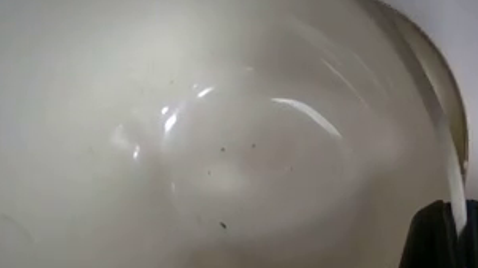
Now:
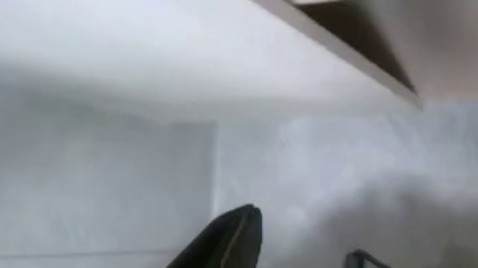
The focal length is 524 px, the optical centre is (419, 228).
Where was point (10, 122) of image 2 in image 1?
out of view
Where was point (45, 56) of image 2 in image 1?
out of view
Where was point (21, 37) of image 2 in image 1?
out of view
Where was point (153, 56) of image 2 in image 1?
out of view
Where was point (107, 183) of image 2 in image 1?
out of view
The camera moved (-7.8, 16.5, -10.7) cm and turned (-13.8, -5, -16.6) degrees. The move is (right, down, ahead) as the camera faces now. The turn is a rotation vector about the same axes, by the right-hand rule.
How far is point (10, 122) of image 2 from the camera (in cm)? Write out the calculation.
In image 1: out of view, so can't triangulate
Estimated depth ≈ 62.6 cm
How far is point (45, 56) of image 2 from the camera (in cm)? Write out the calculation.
In image 1: out of view, so can't triangulate
Estimated depth ≈ 48.5 cm
